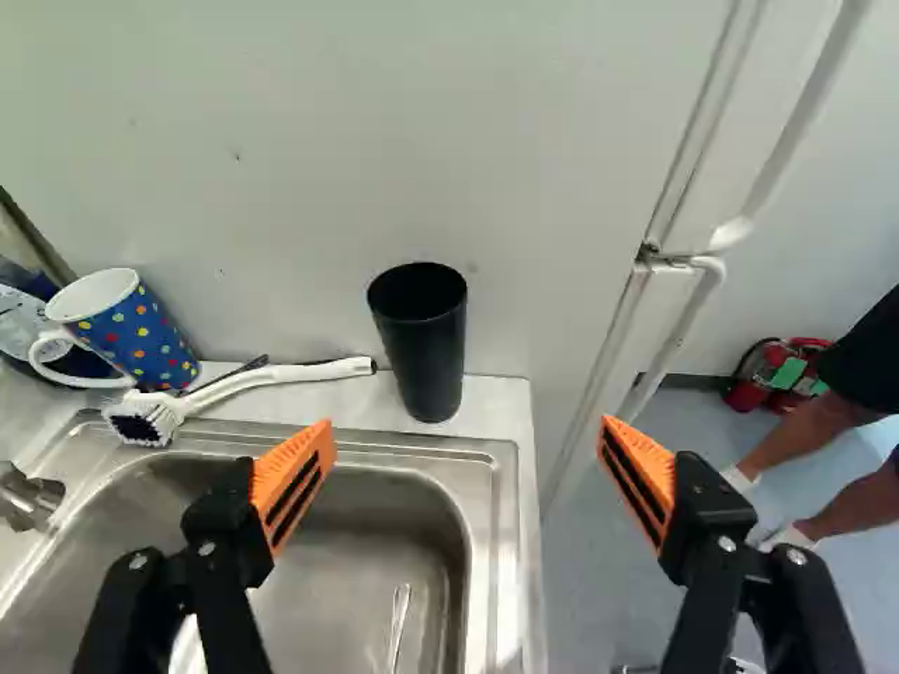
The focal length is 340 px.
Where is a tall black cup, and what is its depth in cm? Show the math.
Position in the image: (422, 344)
Edges: (382, 342), (464, 342)
Span in pixels = 464 - 382 = 82 px
Actual span ≈ 7.5 cm
Depth = focal length * actual span / span in pixels = 340 * 7.5 / 82 = 31.1 cm
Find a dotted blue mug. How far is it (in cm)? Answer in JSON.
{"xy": [148, 339], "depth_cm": 37.5}
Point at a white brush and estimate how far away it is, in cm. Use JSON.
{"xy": [267, 379], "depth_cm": 43.0}
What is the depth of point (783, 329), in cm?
124.8
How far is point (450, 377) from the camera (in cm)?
34.4
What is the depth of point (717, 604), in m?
0.088
